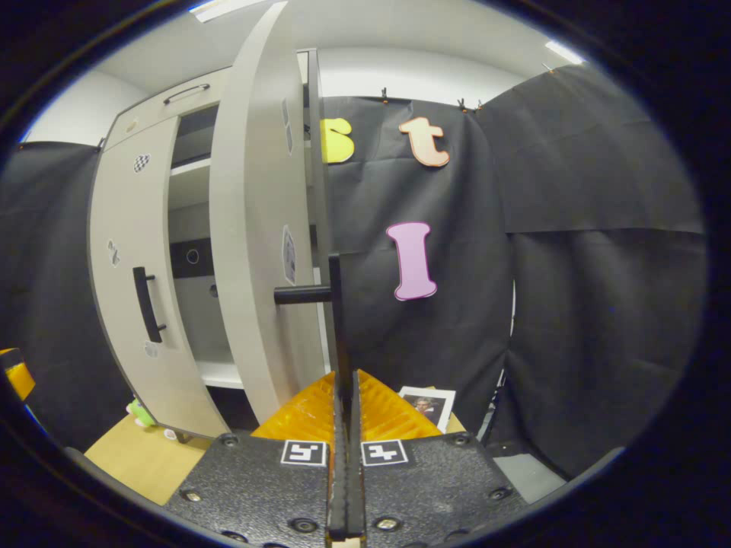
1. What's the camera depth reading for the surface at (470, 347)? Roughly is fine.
Around 790mm.
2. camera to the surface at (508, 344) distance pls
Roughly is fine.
Around 819mm.
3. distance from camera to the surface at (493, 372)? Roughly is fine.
Around 820mm.
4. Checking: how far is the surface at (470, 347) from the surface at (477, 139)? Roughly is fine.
Around 883mm.
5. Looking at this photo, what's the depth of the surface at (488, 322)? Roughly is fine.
Around 801mm.
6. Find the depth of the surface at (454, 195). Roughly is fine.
Around 753mm.
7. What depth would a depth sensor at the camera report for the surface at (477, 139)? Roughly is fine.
Around 781mm.
